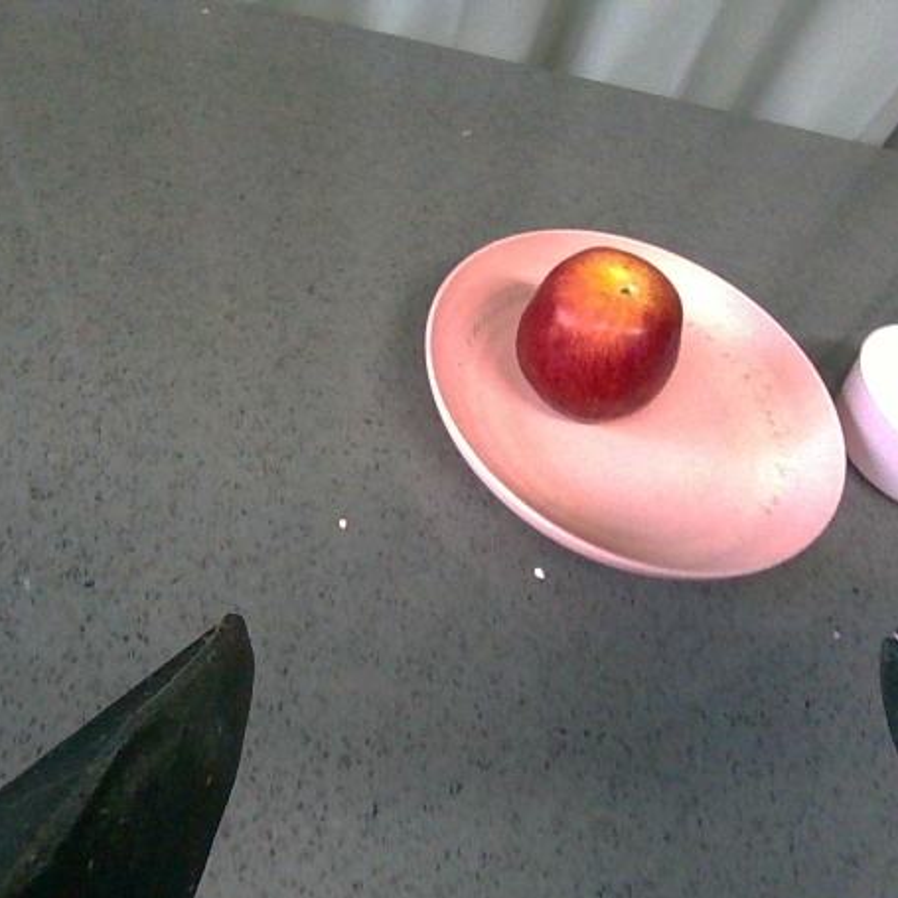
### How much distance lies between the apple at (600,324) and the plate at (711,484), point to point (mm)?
103 mm

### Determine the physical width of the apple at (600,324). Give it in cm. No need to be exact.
7 cm

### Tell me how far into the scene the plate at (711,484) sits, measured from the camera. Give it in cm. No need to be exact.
39 cm

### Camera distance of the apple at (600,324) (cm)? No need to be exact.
34 cm

